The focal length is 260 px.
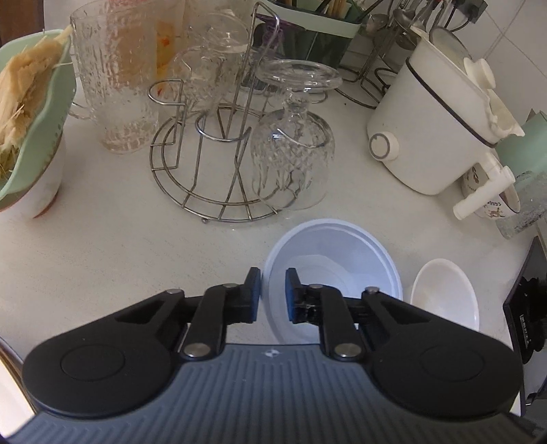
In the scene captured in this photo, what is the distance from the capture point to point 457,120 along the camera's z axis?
0.712ft

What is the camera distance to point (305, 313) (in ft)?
0.34

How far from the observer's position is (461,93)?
0.20 meters

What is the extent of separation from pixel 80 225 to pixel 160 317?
183 mm

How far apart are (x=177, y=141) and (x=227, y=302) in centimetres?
21.4

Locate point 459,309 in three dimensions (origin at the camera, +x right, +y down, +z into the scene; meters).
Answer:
(0.209, 0.107, 0.218)

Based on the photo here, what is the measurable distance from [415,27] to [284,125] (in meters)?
0.28

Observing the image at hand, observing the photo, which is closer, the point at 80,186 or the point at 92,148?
the point at 80,186

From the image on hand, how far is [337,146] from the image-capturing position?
0.33 meters

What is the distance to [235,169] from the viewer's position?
25.7cm

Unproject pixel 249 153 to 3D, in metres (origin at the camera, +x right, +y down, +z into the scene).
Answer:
(-0.026, -0.066, 0.272)

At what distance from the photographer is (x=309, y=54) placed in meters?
0.31

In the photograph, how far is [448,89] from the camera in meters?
0.21

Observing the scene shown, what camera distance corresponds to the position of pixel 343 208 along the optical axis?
0.28 m

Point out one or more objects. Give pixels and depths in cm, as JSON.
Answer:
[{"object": "pale blue translucent plastic bowl", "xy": [337, 254], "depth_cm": 21.5}]

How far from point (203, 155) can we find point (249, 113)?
9.1 centimetres

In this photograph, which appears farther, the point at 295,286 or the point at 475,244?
the point at 475,244
